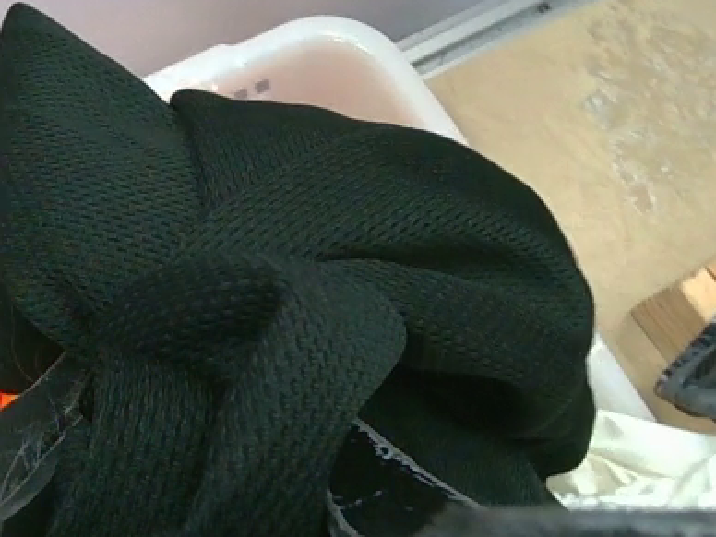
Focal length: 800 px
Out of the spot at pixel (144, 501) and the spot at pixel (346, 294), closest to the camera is the spot at pixel (144, 501).
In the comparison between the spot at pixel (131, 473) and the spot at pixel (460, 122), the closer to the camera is the spot at pixel (131, 473).
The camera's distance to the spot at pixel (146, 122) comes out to 11 cm.
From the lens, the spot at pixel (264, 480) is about 8 cm away.
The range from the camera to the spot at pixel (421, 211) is 12 cm.
